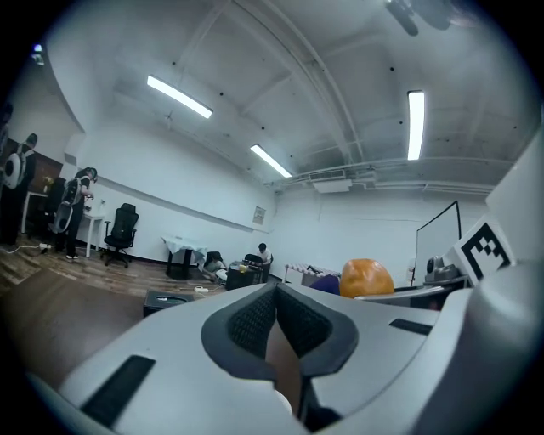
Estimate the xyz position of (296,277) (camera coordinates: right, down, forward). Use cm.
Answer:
(63.2, 171.9, 349.2)

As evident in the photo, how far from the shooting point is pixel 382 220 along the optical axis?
2509 millimetres

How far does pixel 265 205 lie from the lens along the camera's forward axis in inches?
176.31

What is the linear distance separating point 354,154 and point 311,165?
118.2 cm

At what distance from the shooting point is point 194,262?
8.984 ft

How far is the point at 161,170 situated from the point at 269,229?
12.202 feet

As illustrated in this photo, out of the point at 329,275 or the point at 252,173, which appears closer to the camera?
the point at 329,275

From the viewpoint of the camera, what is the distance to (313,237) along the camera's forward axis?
3564 mm

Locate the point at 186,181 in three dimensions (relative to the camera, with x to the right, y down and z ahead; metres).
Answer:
(-2.111, -0.886, 2.681)

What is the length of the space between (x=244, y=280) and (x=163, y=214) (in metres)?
2.326

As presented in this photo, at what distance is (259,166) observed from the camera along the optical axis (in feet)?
12.401

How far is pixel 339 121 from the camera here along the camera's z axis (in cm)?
193.9

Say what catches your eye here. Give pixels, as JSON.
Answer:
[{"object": "bun", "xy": [366, 278]}]

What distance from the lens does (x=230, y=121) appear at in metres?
2.292

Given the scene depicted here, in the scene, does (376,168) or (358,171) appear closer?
(376,168)

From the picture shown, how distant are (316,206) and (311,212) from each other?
257 millimetres

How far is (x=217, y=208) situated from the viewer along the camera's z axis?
3288 millimetres

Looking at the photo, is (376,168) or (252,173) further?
(252,173)
